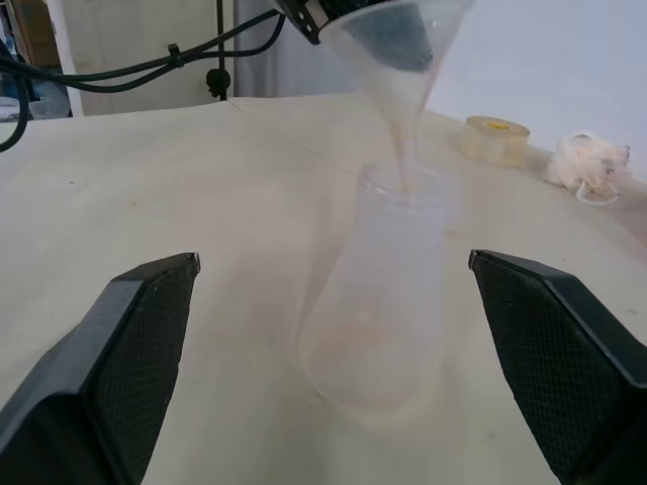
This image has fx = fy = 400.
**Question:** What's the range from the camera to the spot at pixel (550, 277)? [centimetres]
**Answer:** approximately 7.4 centimetres

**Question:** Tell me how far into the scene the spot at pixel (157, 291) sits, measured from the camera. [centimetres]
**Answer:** approximately 7.6 centimetres

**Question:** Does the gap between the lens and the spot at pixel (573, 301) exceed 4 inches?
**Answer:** no

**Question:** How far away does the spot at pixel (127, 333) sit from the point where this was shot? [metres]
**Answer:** approximately 0.064 metres

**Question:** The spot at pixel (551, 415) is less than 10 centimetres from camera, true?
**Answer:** yes

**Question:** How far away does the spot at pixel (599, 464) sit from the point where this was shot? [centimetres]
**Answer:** approximately 6.0 centimetres

